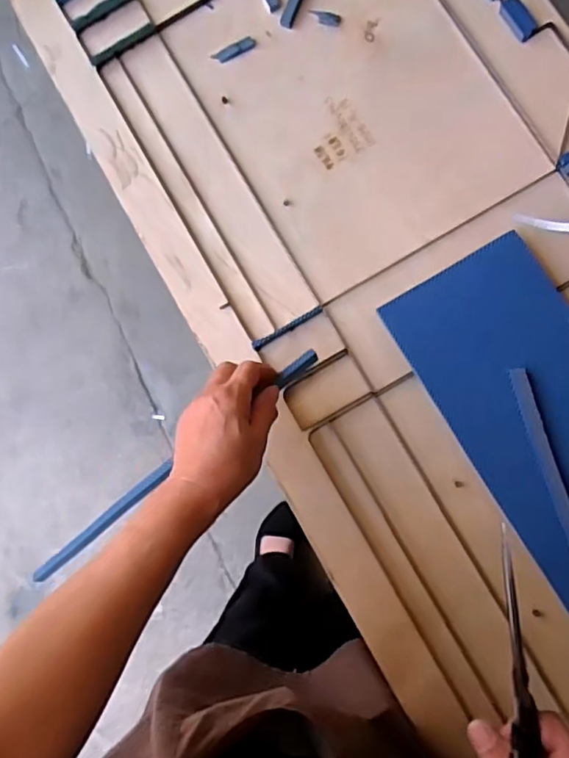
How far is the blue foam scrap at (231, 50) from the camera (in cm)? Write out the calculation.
Endpoints: (214, 60), (255, 40)
True size ~ 4.8 cm
Size in pixels = sqrt((255 - 214)**2 + (60 - 40)**2) = 46 px
Focal length ~ 580 px
Depth = focal length * true size / size in pixels = 580 * 4.8 / 46 = 60.5 cm
